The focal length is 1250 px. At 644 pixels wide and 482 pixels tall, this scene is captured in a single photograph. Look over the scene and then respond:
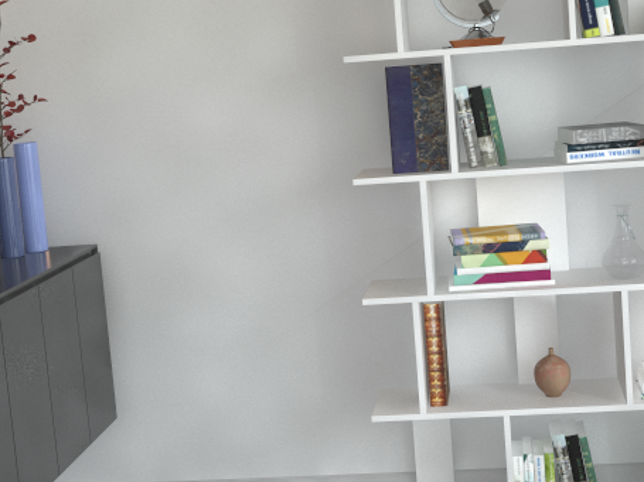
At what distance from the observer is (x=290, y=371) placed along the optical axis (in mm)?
4094

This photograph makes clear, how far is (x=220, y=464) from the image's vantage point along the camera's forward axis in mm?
4176

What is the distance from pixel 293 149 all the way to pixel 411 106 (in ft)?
1.57

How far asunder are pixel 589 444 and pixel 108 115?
187 centimetres

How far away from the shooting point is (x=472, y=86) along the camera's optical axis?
12.3ft

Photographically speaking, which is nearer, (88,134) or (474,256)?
(474,256)

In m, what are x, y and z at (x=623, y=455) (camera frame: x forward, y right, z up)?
(3.99, 0.97, -0.69)

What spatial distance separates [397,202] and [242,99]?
590 mm

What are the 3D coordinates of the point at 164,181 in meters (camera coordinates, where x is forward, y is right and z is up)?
(4.05, -0.50, 0.19)

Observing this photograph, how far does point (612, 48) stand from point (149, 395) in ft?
6.13

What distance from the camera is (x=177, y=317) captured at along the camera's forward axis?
13.5 ft

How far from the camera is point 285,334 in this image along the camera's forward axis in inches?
161

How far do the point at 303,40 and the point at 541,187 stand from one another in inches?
34.5

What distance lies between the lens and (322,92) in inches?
155

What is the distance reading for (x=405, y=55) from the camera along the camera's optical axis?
11.7 feet

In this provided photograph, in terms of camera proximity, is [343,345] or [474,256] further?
[343,345]

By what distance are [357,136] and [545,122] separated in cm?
59

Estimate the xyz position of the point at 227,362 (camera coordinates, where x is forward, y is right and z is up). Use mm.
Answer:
(4117, -308, -397)

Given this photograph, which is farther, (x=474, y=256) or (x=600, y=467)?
(x=600, y=467)

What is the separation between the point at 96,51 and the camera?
401 centimetres

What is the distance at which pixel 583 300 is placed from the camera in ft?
12.9
